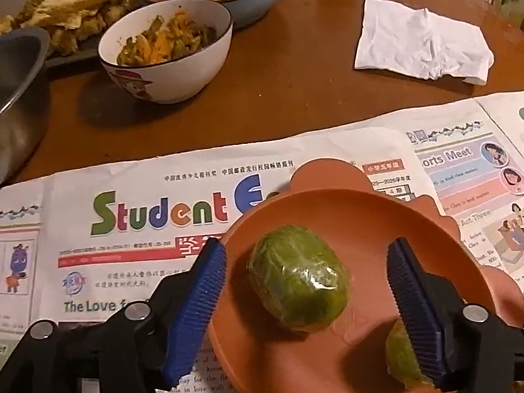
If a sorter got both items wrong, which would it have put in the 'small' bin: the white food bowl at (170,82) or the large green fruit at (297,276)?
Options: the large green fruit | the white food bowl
the white food bowl
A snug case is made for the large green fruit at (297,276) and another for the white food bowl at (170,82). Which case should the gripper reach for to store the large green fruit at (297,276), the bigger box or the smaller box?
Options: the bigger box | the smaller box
the smaller box
